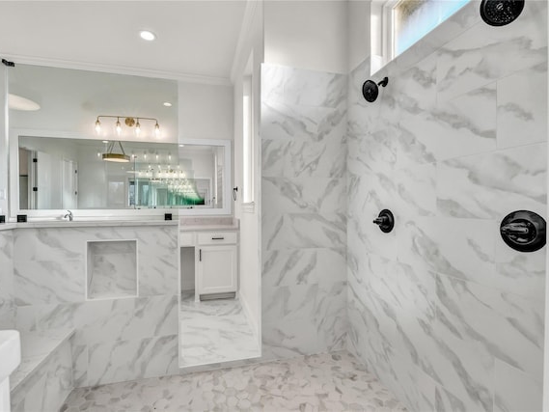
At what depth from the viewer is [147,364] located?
1701 millimetres

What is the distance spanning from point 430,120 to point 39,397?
237 centimetres

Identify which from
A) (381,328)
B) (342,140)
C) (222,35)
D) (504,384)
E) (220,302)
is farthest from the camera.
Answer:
(220,302)

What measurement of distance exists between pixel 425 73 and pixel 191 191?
274cm

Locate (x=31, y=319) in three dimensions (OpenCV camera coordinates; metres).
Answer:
(-1.45, 0.68, 1.51)

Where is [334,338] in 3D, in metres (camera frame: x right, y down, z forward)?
(0.46, 1.02, 2.05)

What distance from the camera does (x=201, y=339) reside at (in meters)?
2.17

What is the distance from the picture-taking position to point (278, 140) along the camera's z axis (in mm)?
1889

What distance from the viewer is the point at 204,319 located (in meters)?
2.56

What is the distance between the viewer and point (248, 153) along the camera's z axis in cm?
282

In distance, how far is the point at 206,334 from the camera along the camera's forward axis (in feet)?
7.41

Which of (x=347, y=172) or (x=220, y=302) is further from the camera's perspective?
(x=220, y=302)

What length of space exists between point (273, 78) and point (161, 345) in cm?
198

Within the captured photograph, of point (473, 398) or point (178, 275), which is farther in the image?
point (178, 275)

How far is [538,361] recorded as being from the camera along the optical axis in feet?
3.04

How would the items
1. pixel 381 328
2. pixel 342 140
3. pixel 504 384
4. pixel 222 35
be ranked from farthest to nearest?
pixel 222 35
pixel 342 140
pixel 381 328
pixel 504 384

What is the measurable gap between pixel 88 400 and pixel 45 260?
855 millimetres

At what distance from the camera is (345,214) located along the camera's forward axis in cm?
206

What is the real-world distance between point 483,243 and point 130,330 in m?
1.98

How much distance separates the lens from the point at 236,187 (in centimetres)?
326

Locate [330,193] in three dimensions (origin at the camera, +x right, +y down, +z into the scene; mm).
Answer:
(421, -96, 2017)

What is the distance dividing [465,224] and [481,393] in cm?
69
